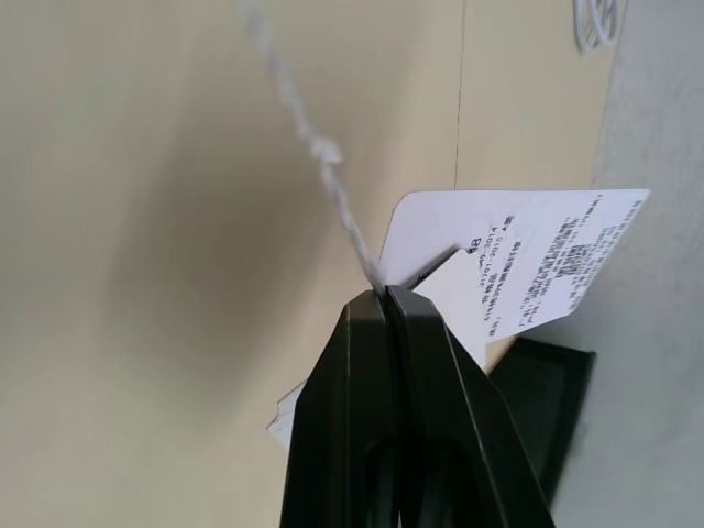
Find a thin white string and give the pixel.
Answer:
[312, 153]

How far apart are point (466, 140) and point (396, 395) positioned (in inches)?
9.89

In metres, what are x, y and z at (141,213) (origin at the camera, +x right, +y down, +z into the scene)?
(-0.064, -0.016, 0.134)

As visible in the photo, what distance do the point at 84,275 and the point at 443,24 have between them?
214 millimetres

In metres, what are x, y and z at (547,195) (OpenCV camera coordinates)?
(0.058, -0.020, 0.125)

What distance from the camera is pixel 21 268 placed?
0.377ft

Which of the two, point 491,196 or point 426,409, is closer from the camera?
point 426,409

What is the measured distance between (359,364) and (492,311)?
0.085 m

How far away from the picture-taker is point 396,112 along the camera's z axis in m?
0.222

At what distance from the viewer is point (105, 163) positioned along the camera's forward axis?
0.404ft

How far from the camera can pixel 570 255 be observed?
0.150m

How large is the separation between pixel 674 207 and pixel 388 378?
2.278 ft

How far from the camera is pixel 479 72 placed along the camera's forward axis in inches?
10.77

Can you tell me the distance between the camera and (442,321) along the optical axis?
75 millimetres

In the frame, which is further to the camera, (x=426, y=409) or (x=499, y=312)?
(x=499, y=312)

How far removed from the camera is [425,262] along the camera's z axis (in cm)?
12.2

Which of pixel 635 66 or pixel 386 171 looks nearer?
pixel 386 171

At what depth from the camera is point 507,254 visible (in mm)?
129
